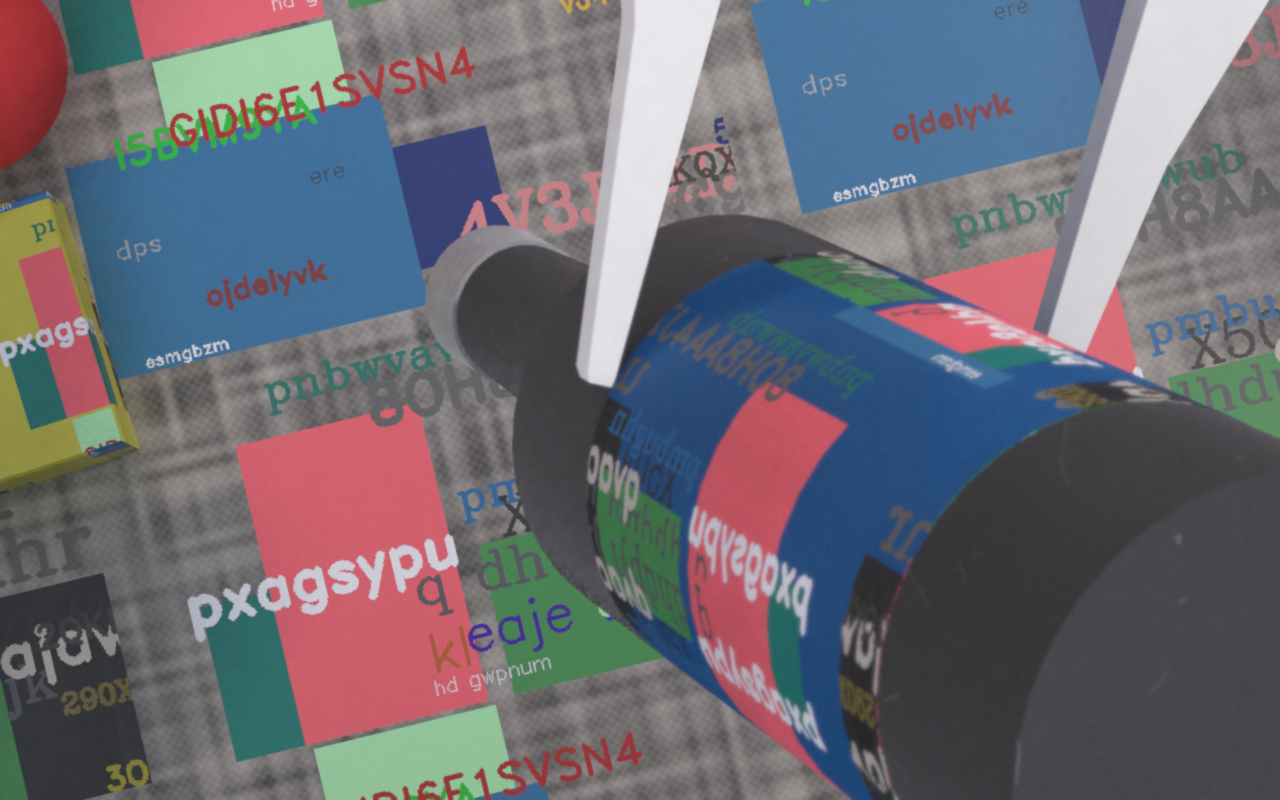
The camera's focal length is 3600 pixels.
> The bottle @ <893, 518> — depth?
approximately 50.0 cm
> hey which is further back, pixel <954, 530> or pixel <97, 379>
pixel <97, 379>
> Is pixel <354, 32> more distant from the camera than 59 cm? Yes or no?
yes
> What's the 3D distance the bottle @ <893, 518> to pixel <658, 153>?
approximately 10.4 cm
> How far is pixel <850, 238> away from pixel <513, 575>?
approximately 12.8 cm
